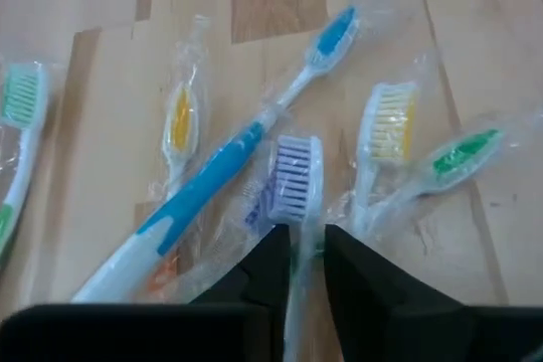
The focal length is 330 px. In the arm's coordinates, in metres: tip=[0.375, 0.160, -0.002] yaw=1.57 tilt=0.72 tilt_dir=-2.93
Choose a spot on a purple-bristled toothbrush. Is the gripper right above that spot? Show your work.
Purple-bristled toothbrush: pixel (296, 181)
Spot straight below the gripper: (308, 239)
Error right in the image ≈ -0.004 m
Error up in the image ≈ 0.021 m
Image right, in the arm's axes = (cos(yaw), sin(yaw)) = (cos(1.57), sin(1.57)) = (0.001, 1.000)
Image up, in the arm's axes = (-sin(yaw), cos(yaw)) = (-1.000, 0.001)
Move = error right × image right + error up × image up = -0.004 × (0.001, 1.000) + 0.021 × (-1.000, 0.001) = (-0.021, -0.004) m
Target = tip + move = (0.375, 0.160) + (-0.021, -0.004) = (0.354, 0.156) m
Length of the move = √((-0.021)² + (-0.004)²) = 0.021 m
Lined up (within 0.02 m)? 0.021 ≥ 0.02, so no
